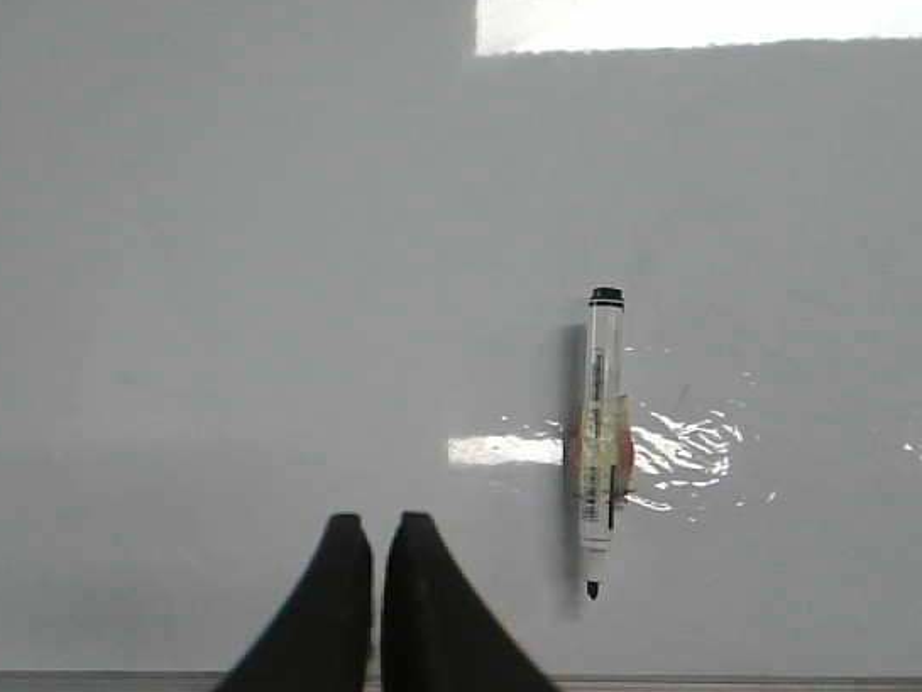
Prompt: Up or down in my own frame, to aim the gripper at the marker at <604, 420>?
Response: down

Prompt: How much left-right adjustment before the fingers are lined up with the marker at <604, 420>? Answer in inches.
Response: right: 4.0 inches

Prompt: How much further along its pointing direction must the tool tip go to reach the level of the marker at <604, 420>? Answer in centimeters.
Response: 23.2 centimeters

